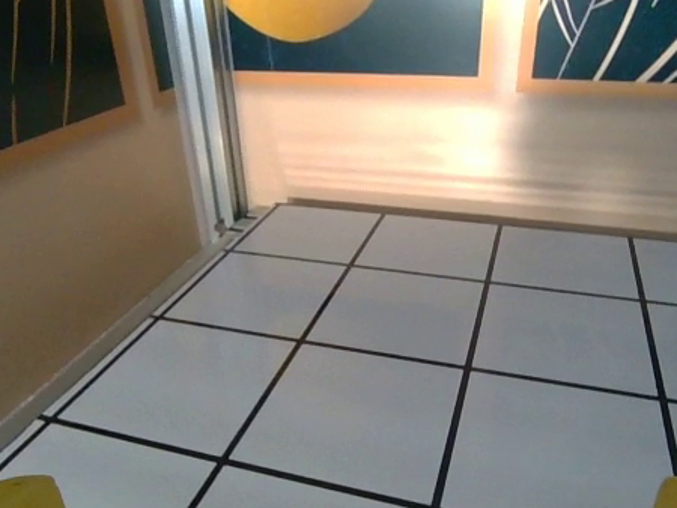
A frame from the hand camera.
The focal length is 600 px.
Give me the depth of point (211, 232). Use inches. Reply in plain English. Maybe 22.1 inches.
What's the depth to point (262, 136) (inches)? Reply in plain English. Close to 22.0 inches.
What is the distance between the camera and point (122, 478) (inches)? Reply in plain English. 10.4 inches.
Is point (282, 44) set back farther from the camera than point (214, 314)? Yes
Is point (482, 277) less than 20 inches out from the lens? Yes
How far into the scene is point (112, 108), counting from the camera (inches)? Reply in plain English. The depth is 17.6 inches.
